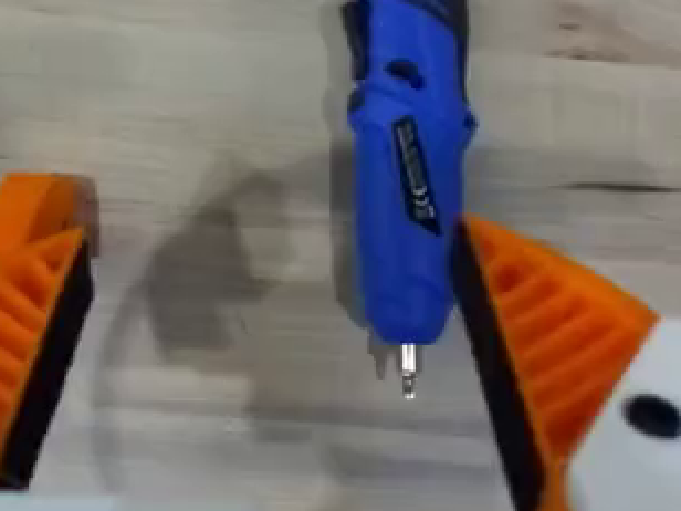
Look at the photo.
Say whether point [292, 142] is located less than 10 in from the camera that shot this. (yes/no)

no

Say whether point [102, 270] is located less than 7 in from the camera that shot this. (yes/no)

no

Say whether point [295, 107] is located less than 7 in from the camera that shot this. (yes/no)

no

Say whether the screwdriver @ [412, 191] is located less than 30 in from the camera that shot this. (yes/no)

yes

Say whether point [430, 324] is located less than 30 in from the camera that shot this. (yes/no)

yes

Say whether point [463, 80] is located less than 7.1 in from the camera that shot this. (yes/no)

no

